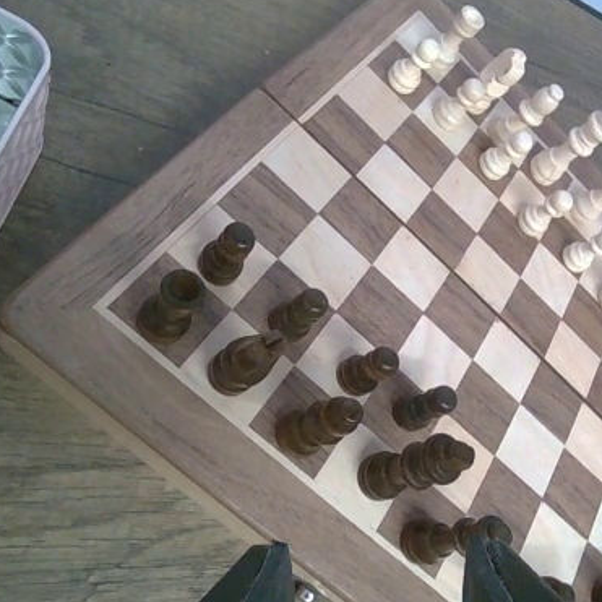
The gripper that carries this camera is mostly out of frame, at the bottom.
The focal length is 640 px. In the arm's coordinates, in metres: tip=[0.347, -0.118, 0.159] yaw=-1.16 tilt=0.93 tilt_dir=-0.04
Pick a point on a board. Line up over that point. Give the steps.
Board: pixel (367, 203)
Where the gripper would land: (161, 590)
Offset right in the picture ≈ 0.065 m
Offset up in the picture ≈ 0.158 m
Picture right, in the arm's axes = (cos(yaw), sin(yaw)) = (cos(-1.16), sin(-1.16)) = (0.399, -0.917)
Picture up, in the arm's axes = (-sin(yaw), cos(yaw)) = (0.917, 0.399)
Move = offset right × picture right + offset up × picture up = 0.065 × (0.399, -0.917) + 0.158 × (0.917, 0.399) = (0.171, 0.003) m
New position = tip + move = (0.347, -0.118) + (0.171, 0.003) = (0.518, -0.115) m
Length of the move = √(0.171² + 0.003²) = 0.171 m
Lined up already (within 0.02 m)? 0.171 ≥ 0.02, so no
